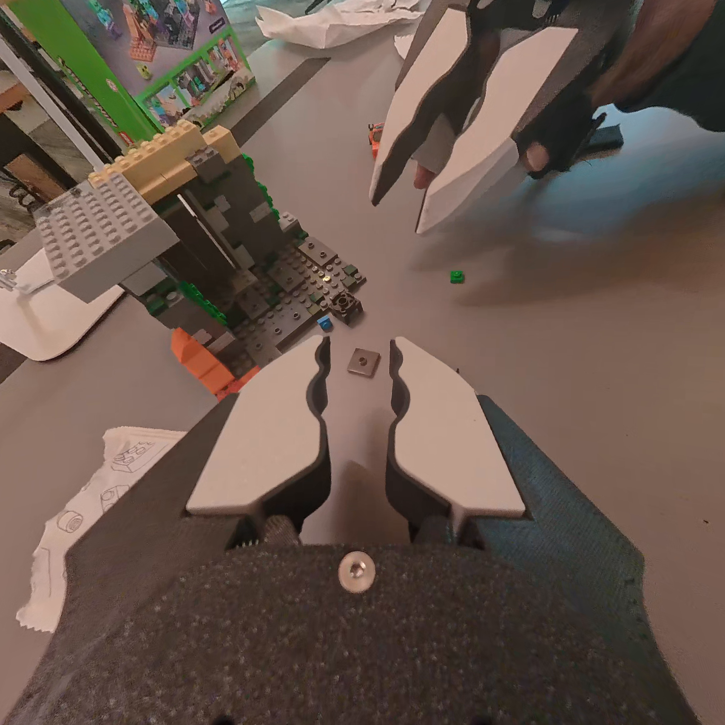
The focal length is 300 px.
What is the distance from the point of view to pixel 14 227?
2.024m

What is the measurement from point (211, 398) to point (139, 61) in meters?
0.406

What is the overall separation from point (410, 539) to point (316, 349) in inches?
3.85

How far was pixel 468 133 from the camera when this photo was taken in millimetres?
143

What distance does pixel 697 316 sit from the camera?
0.523 feet

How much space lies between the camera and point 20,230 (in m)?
1.996

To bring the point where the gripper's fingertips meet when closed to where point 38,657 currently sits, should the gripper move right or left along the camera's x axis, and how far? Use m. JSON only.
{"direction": "left", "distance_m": 0.155}

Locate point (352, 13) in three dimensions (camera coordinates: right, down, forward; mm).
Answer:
(-17, -583, 508)

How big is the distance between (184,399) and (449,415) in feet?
0.610

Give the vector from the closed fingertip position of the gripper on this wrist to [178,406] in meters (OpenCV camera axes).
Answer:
(-0.121, 0.038, 0.058)

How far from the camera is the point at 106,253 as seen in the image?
0.127 meters

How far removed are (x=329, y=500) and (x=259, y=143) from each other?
0.398 metres

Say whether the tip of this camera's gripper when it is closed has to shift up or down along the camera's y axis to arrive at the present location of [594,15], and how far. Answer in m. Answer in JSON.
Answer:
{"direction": "up", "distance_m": 0.123}

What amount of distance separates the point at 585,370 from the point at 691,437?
4.8 centimetres

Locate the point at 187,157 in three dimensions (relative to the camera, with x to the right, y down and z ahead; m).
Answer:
(-0.100, -0.117, 0.173)

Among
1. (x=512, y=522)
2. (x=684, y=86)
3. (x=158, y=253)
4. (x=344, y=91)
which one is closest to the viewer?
(x=512, y=522)

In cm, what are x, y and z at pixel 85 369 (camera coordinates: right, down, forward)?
(-21.4, 0.5, 23.6)

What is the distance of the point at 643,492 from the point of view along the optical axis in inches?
5.10

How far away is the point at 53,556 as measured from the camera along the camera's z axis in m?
0.129

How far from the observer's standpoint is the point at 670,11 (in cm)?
13.5

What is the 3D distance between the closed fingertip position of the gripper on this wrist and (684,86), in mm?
218

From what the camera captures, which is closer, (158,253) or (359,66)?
(158,253)

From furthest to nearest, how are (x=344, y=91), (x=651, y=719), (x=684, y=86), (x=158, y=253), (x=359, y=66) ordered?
(x=359, y=66)
(x=344, y=91)
(x=684, y=86)
(x=158, y=253)
(x=651, y=719)

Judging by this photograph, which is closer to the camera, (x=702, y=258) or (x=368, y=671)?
(x=368, y=671)

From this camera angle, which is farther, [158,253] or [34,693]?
[158,253]

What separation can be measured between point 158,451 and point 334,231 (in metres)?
0.201

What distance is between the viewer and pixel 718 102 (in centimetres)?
16.2
